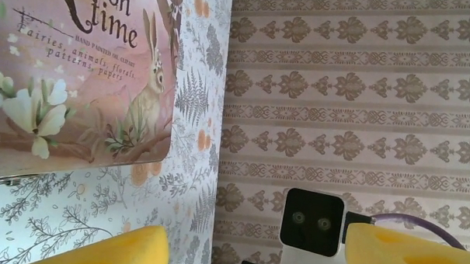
Distance and direction, both horizontal and vertical, from the gripper's aim to the pink rectangular picture tin at pixel <90, 9> in mm?
left 77; up 60
how far till the fingertips are even with the pink rectangular picture tin at pixel <90, 9>
[mm] Just the number.
79
